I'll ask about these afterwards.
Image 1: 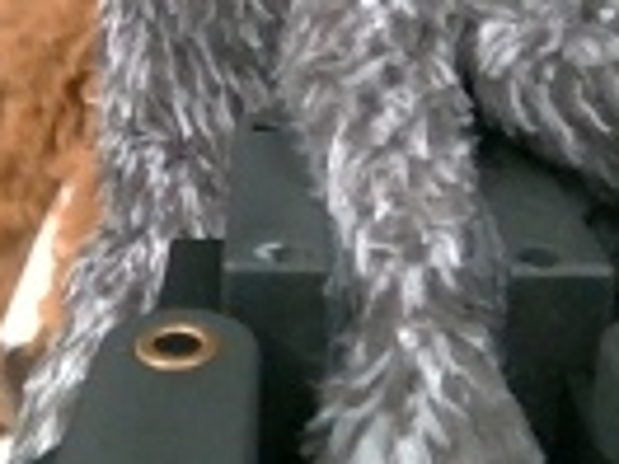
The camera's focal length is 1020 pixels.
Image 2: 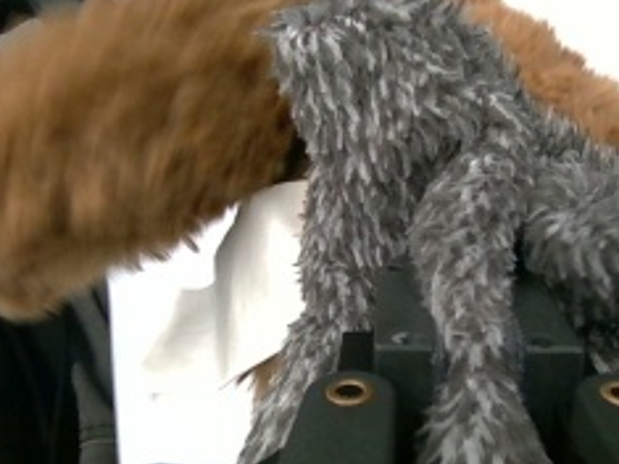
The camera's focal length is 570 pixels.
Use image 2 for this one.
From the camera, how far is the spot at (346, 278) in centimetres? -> It's roughly 10.0cm from the lens.
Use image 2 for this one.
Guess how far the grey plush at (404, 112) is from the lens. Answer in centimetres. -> It's roughly 9.6cm from the lens.
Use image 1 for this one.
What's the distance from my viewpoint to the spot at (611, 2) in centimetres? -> The depth is 9.1cm.
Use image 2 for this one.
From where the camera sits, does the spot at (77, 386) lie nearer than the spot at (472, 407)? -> No
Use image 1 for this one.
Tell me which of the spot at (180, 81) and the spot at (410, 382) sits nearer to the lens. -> Closer: the spot at (410, 382)
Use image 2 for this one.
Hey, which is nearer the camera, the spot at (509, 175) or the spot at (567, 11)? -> The spot at (509, 175) is closer to the camera.
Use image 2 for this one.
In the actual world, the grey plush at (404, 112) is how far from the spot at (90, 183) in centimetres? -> ~5.7cm
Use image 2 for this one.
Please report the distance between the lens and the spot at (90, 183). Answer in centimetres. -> The depth is 10.8cm.
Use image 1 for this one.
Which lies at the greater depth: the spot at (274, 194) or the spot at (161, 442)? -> The spot at (274, 194) lies farther out.
